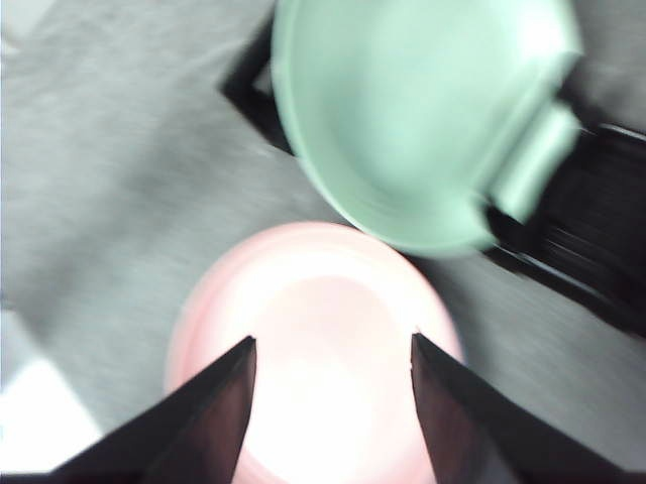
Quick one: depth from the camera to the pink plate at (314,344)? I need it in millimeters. 329 millimeters
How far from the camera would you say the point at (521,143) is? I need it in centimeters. 25.4 centimeters
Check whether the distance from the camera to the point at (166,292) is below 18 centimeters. nope
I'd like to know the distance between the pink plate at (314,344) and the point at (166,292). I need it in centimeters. 15.5 centimeters
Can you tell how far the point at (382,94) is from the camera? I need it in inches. 10.8 inches
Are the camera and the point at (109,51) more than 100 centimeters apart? nope
